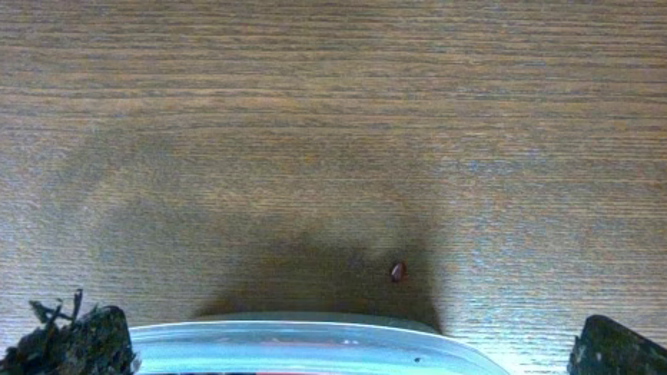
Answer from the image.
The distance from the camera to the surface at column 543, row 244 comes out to 197 millimetres.
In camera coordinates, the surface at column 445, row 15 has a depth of 189 millimetres.
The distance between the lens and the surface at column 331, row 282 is 205 millimetres.
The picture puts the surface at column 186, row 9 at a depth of 197 millimetres.
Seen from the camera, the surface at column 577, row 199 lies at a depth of 194 millimetres.
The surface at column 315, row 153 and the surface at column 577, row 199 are 114 millimetres apart.
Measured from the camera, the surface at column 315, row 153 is 200 millimetres away.
